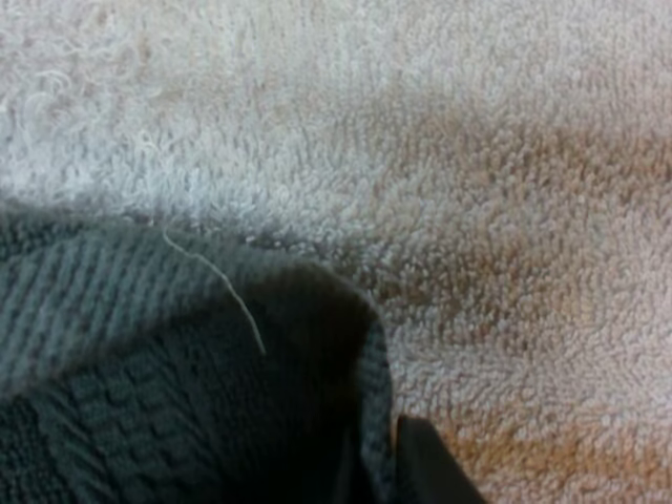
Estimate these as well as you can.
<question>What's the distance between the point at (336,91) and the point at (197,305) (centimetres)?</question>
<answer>5.4</answer>
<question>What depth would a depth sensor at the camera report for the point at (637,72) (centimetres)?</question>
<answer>13.9</answer>
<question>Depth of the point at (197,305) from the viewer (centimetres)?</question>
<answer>11.3</answer>
